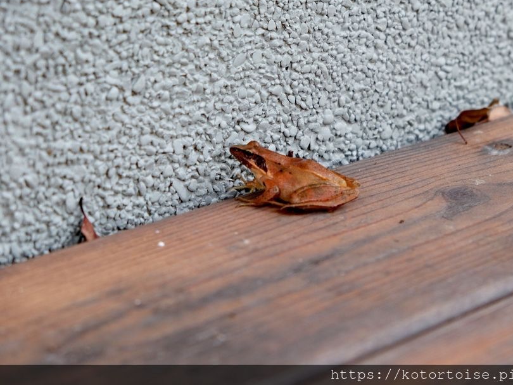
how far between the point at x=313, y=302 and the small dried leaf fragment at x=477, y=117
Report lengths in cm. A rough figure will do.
My estimate is 16 cm.
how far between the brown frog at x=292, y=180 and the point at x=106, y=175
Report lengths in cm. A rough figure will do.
My estimate is 6 cm.
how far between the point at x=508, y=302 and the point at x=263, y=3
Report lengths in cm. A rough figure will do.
My estimate is 14 cm.
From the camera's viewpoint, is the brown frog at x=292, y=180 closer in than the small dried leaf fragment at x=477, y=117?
yep
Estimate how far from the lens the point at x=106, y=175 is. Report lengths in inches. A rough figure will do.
Looks like 14 in.
